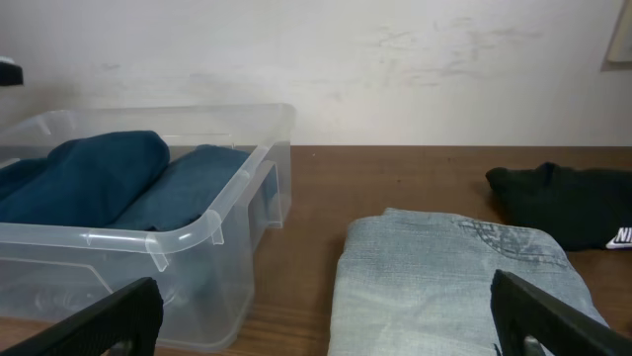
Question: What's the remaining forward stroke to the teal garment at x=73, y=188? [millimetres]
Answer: 234 millimetres

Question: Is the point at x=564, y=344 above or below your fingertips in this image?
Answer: Below

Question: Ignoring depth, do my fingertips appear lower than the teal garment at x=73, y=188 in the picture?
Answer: Yep

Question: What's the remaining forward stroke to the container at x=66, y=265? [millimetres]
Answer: 106 millimetres

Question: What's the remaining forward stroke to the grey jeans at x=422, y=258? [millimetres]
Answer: 148 millimetres

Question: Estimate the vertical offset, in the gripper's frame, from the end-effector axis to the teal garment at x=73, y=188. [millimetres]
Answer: 83 millimetres down

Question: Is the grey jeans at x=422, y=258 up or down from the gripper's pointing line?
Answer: Down

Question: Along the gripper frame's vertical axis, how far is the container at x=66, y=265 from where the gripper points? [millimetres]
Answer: 80 millimetres down

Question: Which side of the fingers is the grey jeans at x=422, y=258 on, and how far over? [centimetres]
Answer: 9.2 centimetres right

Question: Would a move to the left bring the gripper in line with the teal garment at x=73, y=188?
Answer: Yep

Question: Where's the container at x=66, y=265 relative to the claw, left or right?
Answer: Left

